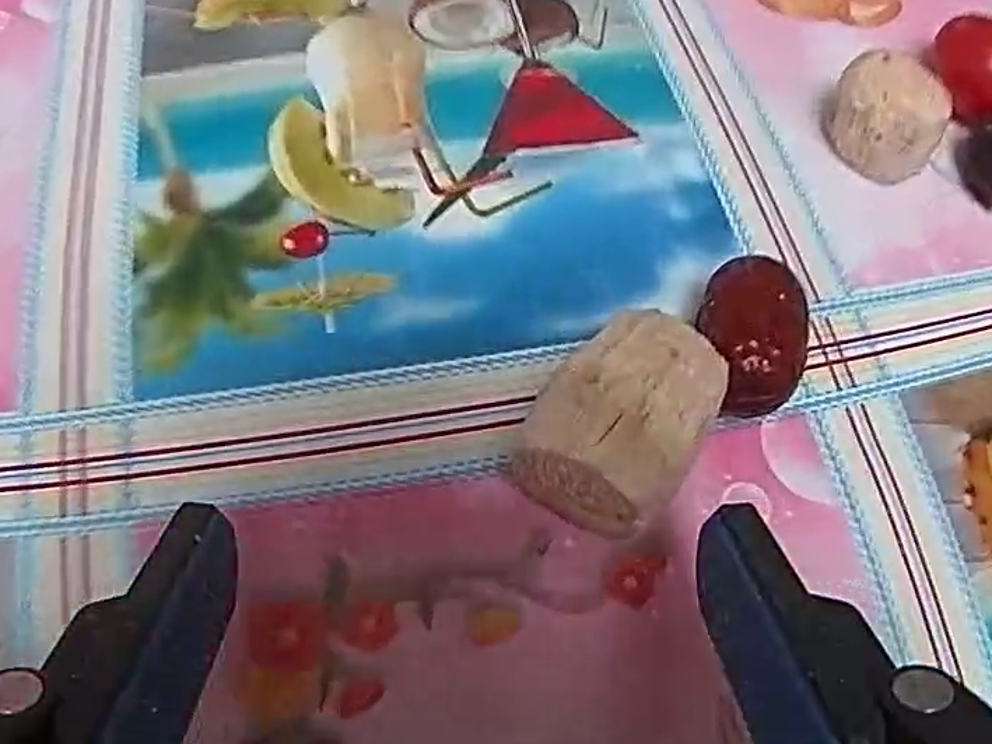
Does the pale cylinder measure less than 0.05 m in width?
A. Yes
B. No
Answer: A.
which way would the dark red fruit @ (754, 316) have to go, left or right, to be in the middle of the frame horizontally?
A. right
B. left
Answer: B.
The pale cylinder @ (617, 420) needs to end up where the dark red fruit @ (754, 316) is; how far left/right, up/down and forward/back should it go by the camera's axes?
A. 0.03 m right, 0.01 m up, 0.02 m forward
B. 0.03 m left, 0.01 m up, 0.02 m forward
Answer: A.
